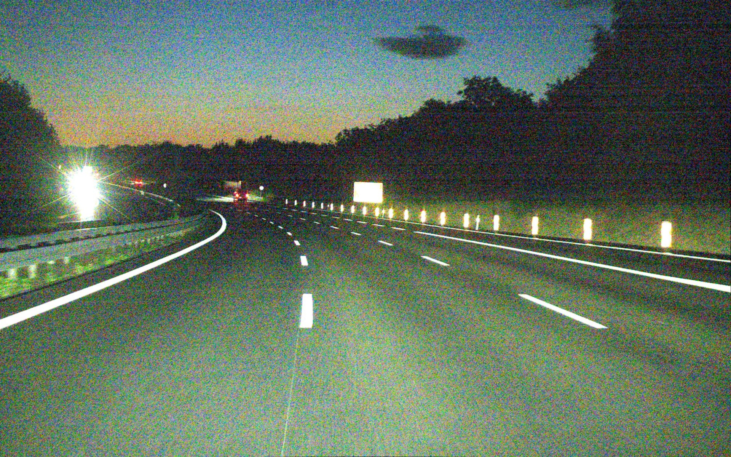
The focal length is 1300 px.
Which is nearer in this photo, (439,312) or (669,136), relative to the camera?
(439,312)

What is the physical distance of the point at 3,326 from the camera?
53.9ft

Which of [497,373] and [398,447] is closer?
[398,447]

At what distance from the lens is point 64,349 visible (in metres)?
13.9

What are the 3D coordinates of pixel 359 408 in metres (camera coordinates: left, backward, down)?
(0.03, -10.10, 1.41)

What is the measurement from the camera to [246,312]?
18712 millimetres

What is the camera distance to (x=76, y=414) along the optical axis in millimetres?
9644

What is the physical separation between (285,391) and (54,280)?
17.0 metres

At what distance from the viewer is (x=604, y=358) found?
13452mm

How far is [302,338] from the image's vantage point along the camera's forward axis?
15.4 m

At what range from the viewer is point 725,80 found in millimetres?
58143

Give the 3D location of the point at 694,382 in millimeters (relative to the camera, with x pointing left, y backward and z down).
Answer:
(-2958, -11649, 1402)

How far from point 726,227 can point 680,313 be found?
1321 inches

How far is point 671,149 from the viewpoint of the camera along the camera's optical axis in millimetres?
59854

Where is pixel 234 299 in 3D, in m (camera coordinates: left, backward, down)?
(2.11, -21.39, 1.24)

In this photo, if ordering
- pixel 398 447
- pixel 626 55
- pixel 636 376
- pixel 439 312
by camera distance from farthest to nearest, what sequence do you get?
1. pixel 626 55
2. pixel 439 312
3. pixel 636 376
4. pixel 398 447

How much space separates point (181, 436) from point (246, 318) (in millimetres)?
9252

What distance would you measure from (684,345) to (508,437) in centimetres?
643

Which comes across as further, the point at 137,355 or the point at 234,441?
the point at 137,355

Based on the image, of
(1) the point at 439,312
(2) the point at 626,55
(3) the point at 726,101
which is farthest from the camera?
(2) the point at 626,55

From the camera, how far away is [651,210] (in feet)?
210

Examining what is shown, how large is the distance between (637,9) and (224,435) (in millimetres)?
56729

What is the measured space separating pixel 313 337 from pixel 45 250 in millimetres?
12812
